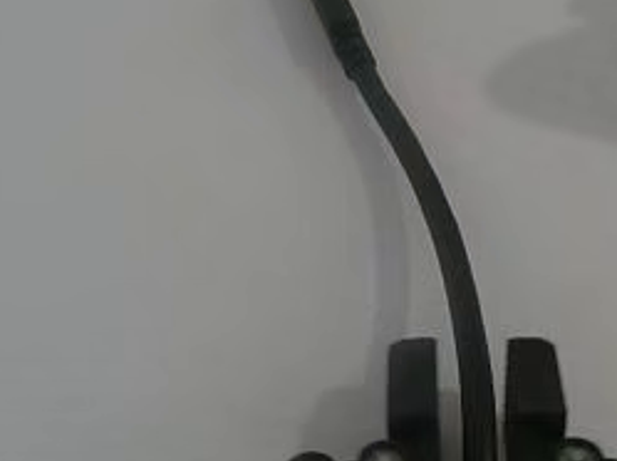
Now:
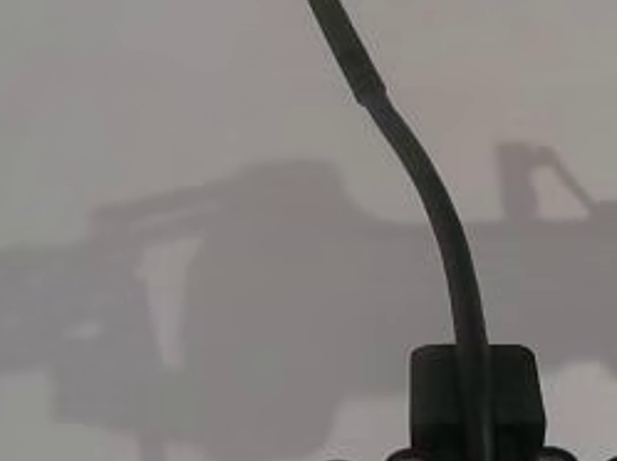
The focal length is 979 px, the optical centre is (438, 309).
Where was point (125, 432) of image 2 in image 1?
out of view
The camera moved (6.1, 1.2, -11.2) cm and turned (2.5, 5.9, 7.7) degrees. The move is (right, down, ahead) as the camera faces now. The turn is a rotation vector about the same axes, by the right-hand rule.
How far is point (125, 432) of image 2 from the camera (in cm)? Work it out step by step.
In image 1: out of view, so can't triangulate
Depth ≈ 28.9 cm
